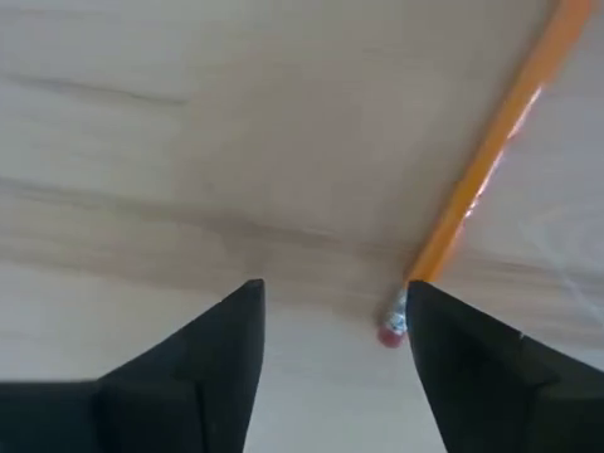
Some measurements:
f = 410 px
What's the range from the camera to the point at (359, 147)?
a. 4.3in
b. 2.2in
a

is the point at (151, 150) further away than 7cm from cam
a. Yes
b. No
a

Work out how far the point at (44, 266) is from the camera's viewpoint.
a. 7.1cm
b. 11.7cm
b

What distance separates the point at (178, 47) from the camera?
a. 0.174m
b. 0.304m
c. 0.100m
c

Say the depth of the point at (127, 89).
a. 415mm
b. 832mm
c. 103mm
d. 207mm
c

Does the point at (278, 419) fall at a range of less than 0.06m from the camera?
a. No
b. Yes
a

